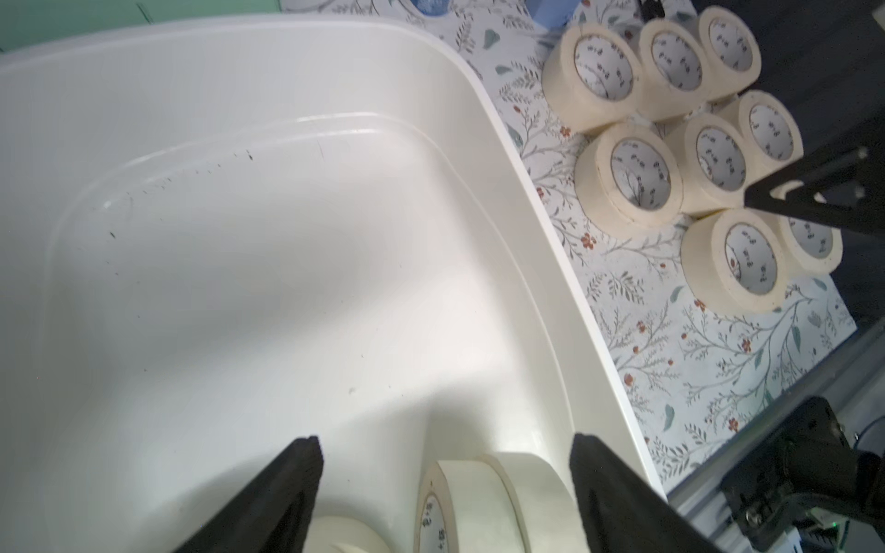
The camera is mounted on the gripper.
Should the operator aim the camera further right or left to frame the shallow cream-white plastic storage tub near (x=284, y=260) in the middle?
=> left
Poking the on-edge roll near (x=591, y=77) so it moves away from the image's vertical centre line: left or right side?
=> left
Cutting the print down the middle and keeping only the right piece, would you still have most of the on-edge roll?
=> yes
